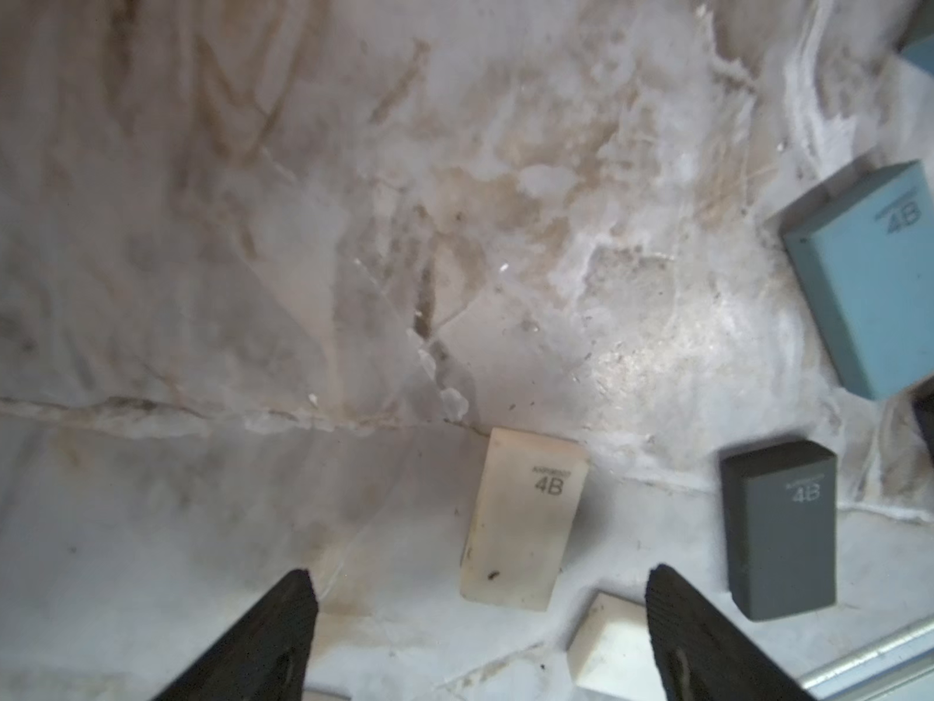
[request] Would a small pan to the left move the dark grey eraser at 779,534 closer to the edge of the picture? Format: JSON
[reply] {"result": "yes"}
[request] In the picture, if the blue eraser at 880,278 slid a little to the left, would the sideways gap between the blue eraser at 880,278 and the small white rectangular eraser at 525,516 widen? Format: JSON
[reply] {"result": "no"}
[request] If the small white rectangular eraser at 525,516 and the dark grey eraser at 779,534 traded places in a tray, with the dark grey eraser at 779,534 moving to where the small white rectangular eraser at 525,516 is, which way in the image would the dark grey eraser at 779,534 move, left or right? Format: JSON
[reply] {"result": "left"}
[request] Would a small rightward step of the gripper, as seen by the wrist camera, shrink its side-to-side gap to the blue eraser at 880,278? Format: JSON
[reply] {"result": "yes"}
